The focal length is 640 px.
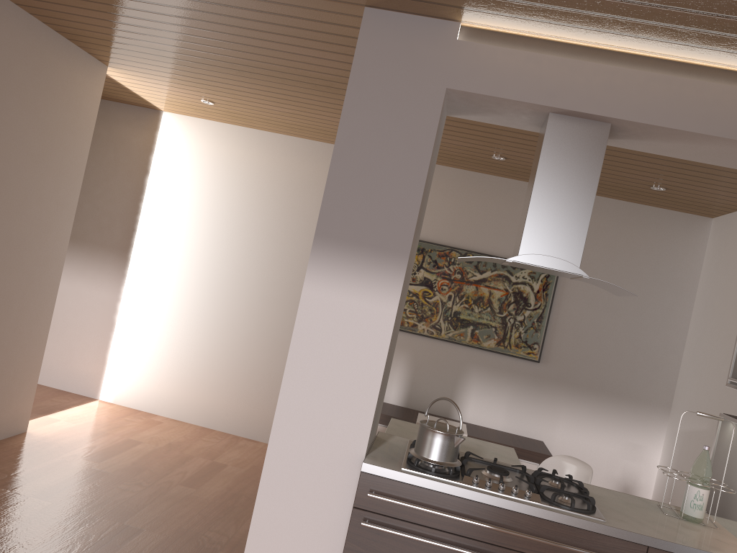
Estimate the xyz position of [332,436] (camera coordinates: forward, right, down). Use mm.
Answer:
(2590, -147, 650)

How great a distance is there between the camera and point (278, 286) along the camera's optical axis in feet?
18.5

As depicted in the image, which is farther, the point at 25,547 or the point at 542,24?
the point at 25,547

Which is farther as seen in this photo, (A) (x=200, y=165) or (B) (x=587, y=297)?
(A) (x=200, y=165)

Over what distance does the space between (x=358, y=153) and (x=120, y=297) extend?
397cm

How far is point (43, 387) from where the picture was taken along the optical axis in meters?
5.84

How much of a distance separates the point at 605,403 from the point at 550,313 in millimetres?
865

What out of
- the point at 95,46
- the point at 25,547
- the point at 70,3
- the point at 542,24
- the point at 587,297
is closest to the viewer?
the point at 542,24

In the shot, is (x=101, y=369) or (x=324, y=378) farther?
(x=101, y=369)

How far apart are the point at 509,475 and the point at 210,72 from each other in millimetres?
3076

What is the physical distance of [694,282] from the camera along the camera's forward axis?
522 centimetres

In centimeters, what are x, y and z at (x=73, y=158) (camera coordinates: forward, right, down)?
(445, -206, -82)

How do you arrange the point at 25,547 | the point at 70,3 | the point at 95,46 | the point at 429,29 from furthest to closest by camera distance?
the point at 95,46 → the point at 70,3 → the point at 25,547 → the point at 429,29

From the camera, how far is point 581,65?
251 cm

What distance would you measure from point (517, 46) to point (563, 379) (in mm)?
3440

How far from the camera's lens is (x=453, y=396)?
5.43 m

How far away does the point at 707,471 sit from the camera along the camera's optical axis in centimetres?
267

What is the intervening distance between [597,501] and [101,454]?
11.1 ft

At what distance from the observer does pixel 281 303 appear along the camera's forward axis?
222 inches

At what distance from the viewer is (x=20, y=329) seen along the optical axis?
429cm

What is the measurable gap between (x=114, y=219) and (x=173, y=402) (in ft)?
5.79

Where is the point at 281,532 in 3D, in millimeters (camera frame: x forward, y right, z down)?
(2604, -357, 1044)

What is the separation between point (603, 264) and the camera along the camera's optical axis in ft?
17.4
